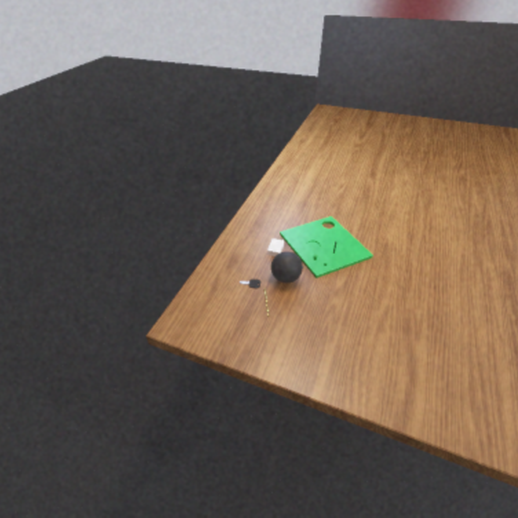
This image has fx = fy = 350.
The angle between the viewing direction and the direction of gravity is 47°.
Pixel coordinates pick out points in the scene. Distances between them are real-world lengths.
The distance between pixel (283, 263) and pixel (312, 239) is 17 centimetres.
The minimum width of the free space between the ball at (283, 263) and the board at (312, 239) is 3 centimetres.
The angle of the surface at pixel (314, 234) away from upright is 89°.
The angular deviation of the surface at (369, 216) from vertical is 90°.
